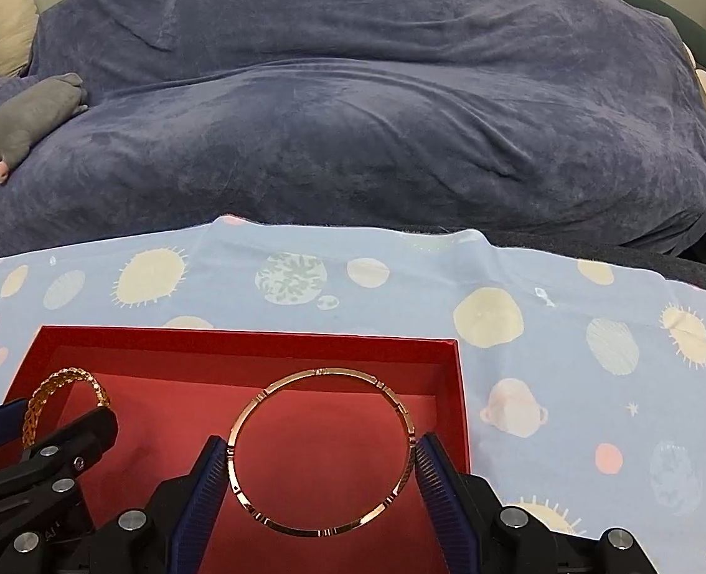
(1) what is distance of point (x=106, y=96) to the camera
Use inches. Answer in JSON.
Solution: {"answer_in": 38.2}
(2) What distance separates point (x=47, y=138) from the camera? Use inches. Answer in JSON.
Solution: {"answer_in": 29.9}
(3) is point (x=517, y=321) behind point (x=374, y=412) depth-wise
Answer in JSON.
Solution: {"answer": true}
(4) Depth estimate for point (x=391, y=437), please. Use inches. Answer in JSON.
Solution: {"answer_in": 7.2}
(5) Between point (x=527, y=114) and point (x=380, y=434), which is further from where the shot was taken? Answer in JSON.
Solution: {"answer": "point (x=527, y=114)"}
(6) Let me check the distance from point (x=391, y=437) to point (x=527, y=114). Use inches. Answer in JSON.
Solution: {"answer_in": 28.4}
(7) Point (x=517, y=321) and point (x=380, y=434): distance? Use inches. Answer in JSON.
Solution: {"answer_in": 4.5}
